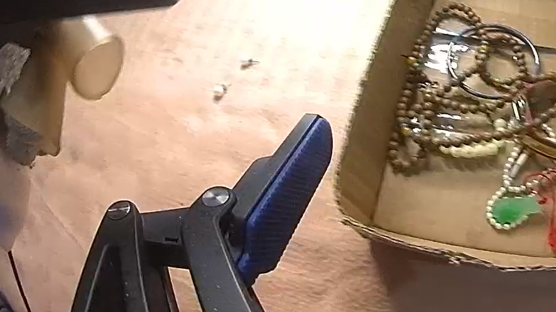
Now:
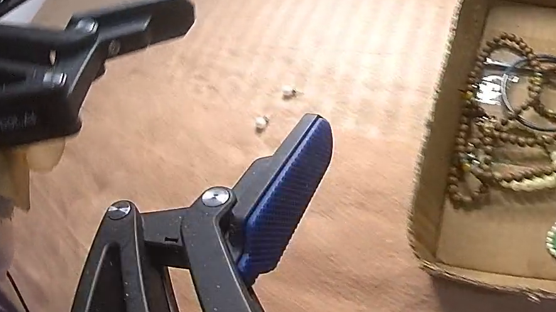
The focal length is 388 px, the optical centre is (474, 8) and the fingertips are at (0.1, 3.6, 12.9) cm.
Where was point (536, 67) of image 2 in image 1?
[483, 36]
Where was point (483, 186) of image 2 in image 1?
[422, 151]
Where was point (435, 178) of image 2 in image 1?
[375, 142]
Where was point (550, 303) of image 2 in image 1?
[485, 272]
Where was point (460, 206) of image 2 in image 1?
[400, 171]
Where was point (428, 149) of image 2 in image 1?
[363, 109]
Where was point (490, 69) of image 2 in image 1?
[438, 38]
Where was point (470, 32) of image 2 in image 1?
[417, 1]
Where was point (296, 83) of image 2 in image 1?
[254, 53]
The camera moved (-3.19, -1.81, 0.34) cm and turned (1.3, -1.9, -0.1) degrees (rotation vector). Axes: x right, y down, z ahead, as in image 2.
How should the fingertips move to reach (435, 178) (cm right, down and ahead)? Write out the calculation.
In image 1: (375, 142)
Lens distortion: too large to triangulate
Depth by eye ~ 21.8 cm
Right of the camera ~ -2.4 cm
Down from the camera ~ 10.3 cm
Offset = (right, down, depth) - fingertips = (-2.4, 10.3, 21.8) - (0.1, 3.6, 12.9) = (-2.5, 6.7, 8.9) cm
Between the fingers? no
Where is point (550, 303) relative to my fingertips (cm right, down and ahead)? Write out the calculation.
In image 1: (485, 272)
Lens distortion: too large to triangulate
Depth by eye ~ 18.9 cm
Right of the camera ~ 4.8 cm
Down from the camera ~ 18.6 cm
Offset = (right, down, depth) - fingertips = (4.8, 18.6, 18.9) - (0.1, 3.6, 12.9) = (4.7, 15.0, 6.0) cm
Between the fingers? no
